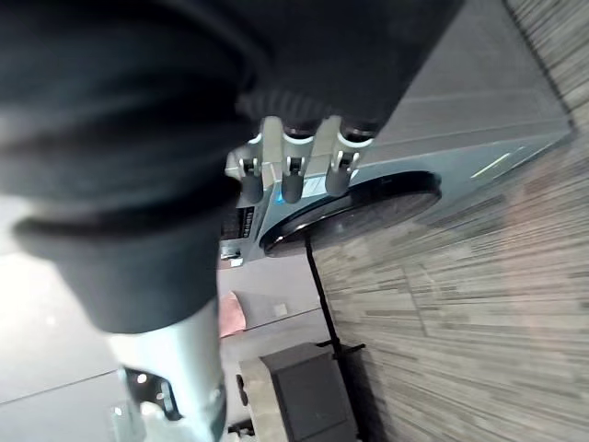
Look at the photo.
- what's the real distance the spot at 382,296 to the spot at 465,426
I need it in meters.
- 0.646 meters.
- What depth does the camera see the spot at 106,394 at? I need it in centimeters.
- 148.2 centimeters.
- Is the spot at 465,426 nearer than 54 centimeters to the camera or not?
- No.
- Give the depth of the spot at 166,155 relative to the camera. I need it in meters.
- 0.048 meters.
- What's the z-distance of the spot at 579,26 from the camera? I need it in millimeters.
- 510 millimeters.
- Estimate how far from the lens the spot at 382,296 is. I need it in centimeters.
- 156.0 centimeters.
